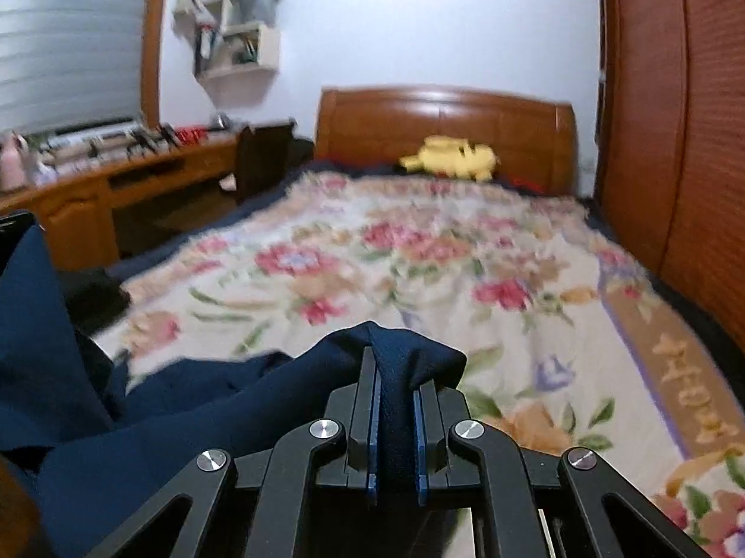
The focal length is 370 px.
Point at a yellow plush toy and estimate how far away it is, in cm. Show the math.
Pixel: (451, 157)
Opposite edges: (418, 152), (495, 163)
Size in pixels = √((495 − 418)² + (163 − 152)²) = 78 px
Physical size ≈ 37.1 cm
Depth = focal length × physical size ÷ size in pixels = 370 × 37.1 ÷ 78 = 176.0 cm
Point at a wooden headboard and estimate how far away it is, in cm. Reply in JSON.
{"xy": [366, 127], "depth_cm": 186.3}
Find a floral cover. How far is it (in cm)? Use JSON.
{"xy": [577, 355], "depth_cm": 53.2}
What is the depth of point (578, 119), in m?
1.671
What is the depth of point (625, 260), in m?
0.811
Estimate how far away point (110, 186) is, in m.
1.132
